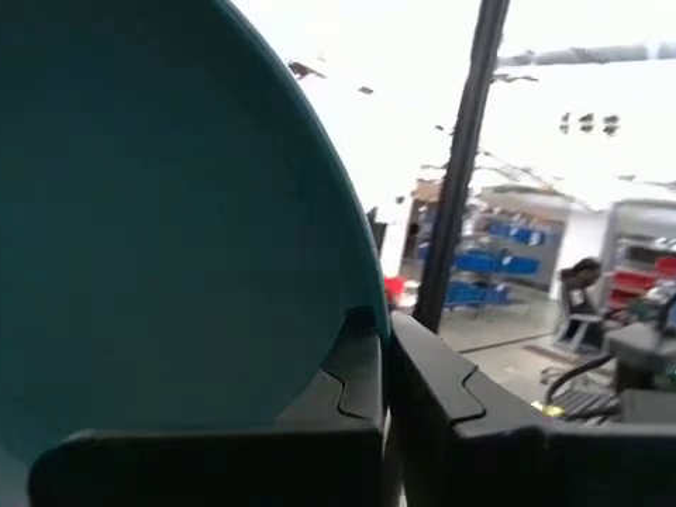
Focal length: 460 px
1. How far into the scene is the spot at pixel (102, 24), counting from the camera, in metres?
0.110
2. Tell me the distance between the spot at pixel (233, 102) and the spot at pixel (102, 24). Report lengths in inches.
1.4
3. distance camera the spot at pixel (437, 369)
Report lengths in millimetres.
74
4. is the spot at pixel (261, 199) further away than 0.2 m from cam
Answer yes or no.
No
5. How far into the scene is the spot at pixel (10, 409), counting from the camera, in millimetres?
155
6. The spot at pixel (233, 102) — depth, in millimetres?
111
